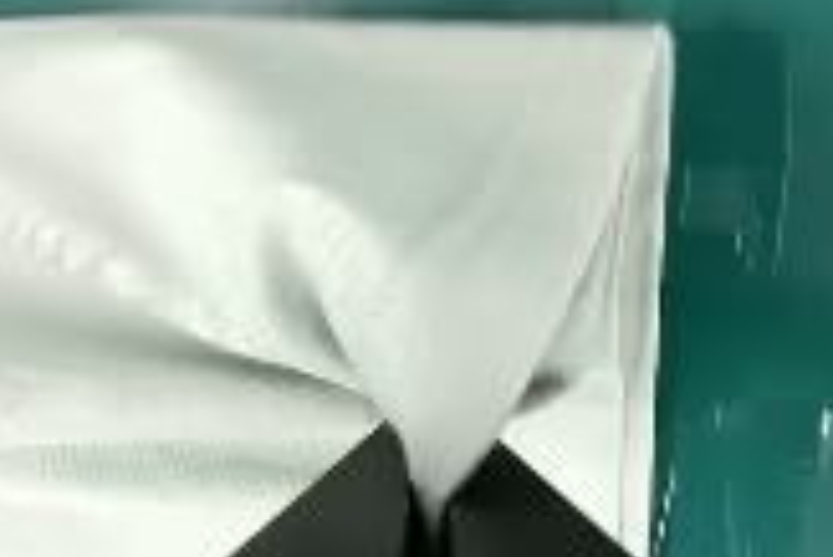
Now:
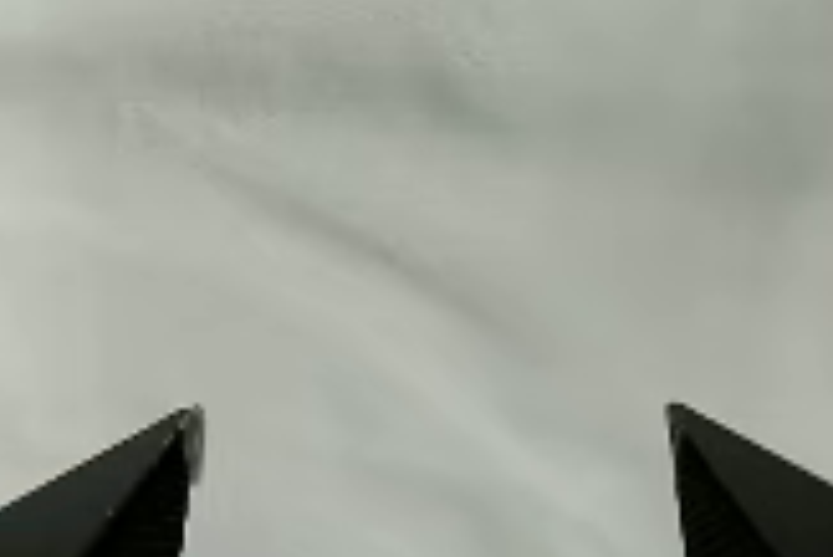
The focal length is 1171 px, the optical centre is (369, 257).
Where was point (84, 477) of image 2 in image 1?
on the gripper
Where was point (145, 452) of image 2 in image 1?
on the gripper
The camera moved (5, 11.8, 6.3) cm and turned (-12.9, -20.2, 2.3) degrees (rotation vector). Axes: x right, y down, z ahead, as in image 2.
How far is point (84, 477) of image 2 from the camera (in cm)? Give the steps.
Match in image 1: it moves with the camera, so can't triangulate
Depth: about 14.1 cm
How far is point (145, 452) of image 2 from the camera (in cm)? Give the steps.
Match in image 1: it moves with the camera, so can't triangulate
Depth: about 14.9 cm
